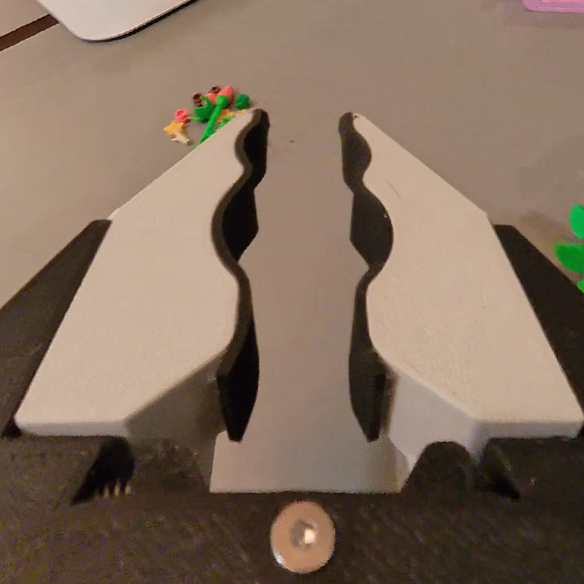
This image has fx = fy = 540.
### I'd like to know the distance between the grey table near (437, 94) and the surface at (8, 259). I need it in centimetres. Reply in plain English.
About 21.2 cm apart.

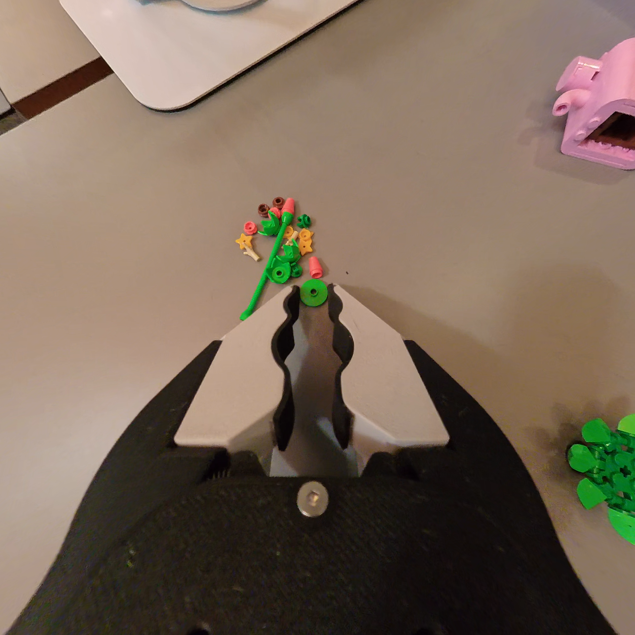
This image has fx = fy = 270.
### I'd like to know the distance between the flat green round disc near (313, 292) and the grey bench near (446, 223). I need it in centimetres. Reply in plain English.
About 9.2 cm apart.

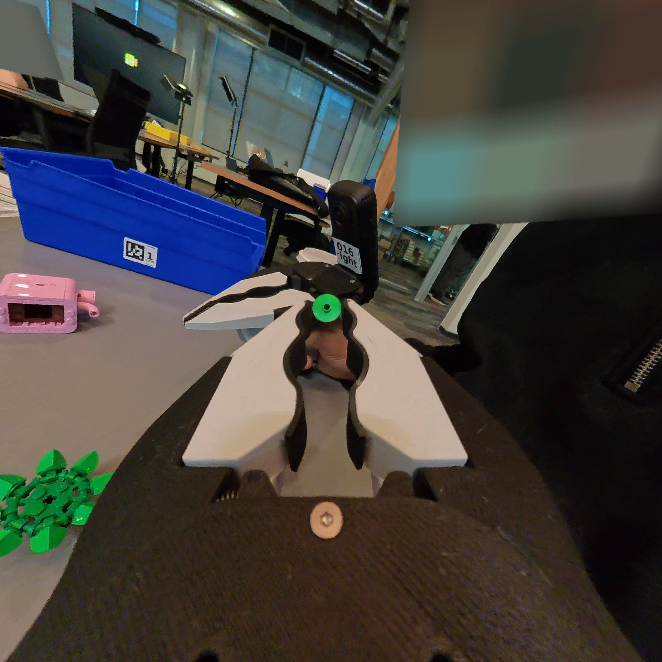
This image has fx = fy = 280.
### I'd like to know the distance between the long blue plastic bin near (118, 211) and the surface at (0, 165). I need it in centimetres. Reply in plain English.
About 329.5 cm apart.

